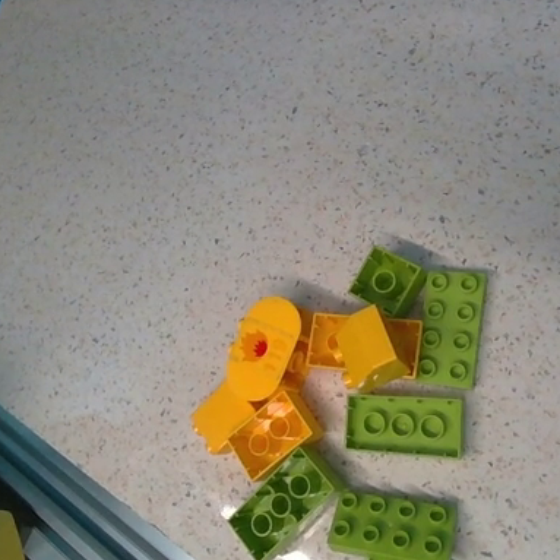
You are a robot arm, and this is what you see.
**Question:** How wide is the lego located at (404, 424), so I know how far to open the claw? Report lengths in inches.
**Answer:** Looks like 1.2 inches.

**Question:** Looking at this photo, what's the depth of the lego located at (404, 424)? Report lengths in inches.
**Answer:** Close to 12.3 inches.

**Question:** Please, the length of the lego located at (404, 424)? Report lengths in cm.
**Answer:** I make the lego located at (404, 424) about 6.4 centimetres.

